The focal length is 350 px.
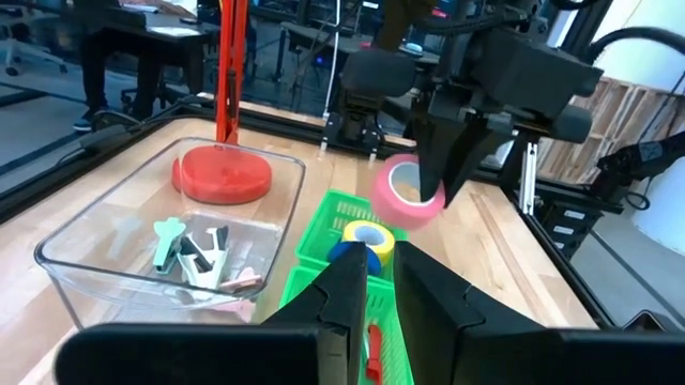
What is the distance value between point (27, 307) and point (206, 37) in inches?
85.39

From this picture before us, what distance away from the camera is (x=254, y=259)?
418 mm

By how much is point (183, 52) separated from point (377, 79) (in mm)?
2250

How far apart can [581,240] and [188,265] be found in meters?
0.890

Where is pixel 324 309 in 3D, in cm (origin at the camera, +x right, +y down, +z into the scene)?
(-0.4, 2.1, 6.3)

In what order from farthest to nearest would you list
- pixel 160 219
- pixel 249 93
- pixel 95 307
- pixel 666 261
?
pixel 249 93 > pixel 666 261 > pixel 160 219 > pixel 95 307

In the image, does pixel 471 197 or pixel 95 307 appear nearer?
pixel 95 307

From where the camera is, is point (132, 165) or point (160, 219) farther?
point (132, 165)

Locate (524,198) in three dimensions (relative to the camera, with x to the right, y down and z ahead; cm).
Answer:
(37.5, 0.5, 72.2)

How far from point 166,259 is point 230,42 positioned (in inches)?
11.04

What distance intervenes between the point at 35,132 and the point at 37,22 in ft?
4.390

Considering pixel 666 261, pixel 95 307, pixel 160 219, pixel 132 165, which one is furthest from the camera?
pixel 666 261

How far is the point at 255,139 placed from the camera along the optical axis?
2.373 feet

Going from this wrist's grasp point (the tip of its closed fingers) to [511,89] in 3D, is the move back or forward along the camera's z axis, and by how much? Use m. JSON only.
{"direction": "forward", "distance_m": 0.106}

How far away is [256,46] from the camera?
10.883 ft

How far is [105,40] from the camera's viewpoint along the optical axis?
7.380ft

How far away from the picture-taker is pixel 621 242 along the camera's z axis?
2875 mm

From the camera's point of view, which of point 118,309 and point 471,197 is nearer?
point 118,309

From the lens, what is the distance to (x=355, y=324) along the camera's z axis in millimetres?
69

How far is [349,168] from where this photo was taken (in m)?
0.705

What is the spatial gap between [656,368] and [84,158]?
61.5 cm

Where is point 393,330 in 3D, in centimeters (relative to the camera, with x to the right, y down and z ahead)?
(4.8, 13.7, 35.1)

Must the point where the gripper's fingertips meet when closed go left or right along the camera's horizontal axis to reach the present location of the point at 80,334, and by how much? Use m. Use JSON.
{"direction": "left", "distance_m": 0.037}

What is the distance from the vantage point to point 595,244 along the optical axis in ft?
9.036

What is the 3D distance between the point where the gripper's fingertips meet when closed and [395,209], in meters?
0.172

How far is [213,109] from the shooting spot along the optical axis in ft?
2.491

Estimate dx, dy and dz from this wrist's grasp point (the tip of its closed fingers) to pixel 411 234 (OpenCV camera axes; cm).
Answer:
(9.2, 4.1, 43.0)
